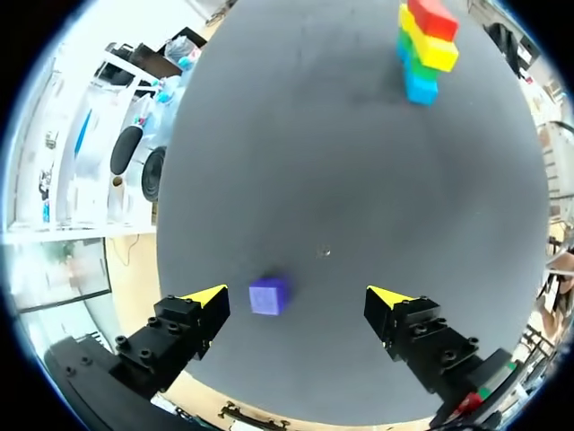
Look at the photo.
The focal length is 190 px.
the purple cube located at (x=270, y=294) camera distance (centimetres): 16.5
point (x=232, y=135) depth estimate (centimetres): 21.1
point (x=378, y=348) camera distance (centimetres): 16.6
viewer distance to point (x=245, y=331) (centimetres): 20.7
